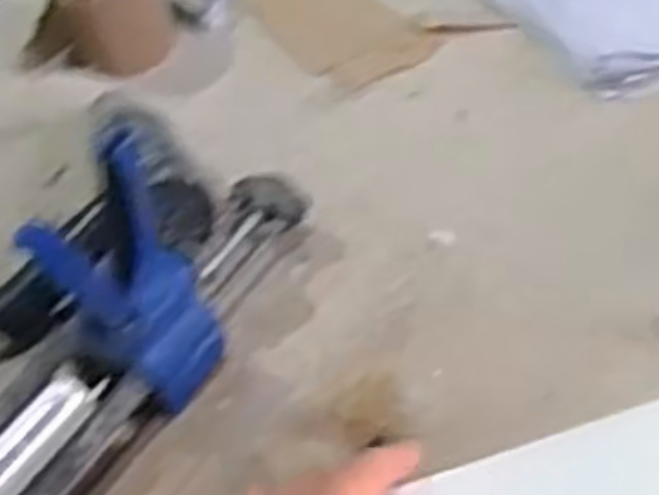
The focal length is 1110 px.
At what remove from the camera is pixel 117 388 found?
30.51 inches

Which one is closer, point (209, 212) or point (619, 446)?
point (619, 446)

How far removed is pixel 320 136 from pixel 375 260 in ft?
0.512

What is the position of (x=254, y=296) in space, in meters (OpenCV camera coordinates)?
(-0.054, 0.036, 0.858)

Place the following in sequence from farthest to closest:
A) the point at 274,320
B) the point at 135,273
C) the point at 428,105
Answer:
the point at 428,105 > the point at 274,320 > the point at 135,273

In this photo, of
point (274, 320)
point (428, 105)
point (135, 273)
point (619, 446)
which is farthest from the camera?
point (428, 105)

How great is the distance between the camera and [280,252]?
885 millimetres

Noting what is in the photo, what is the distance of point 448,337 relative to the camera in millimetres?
807

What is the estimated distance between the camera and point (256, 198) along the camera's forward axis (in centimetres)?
88.2

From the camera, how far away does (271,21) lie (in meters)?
1.106

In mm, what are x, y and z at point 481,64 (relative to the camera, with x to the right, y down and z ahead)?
(139, -168, 1004)

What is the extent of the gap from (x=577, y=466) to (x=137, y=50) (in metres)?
0.756

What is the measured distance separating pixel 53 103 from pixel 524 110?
44.7cm

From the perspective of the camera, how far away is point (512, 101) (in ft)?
3.137

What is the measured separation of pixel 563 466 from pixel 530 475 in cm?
1.4

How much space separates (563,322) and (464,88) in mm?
278

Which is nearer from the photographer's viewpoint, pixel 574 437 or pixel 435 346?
pixel 574 437

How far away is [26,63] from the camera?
1.118m

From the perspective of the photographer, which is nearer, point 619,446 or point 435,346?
point 619,446

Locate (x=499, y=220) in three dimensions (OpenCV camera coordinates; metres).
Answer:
(0.135, -0.022, 0.868)

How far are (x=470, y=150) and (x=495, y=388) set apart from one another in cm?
23.8

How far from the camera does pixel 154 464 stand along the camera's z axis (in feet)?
2.572

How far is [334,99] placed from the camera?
1013 mm
